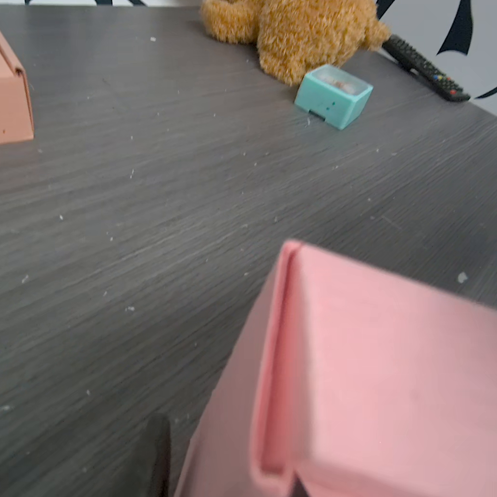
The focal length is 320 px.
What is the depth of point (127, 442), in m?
0.125
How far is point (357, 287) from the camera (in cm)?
6.7
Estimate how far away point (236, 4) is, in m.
0.418
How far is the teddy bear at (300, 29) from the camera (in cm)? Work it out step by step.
True size ≈ 21.7 cm
Opposite edges: (206, 29), (389, 29)
Size in the image = 389 − 206 = 183 px
Distance from the camera = focal length × true size / size in the image = 320 × 21.7 / 183 = 37.9 cm
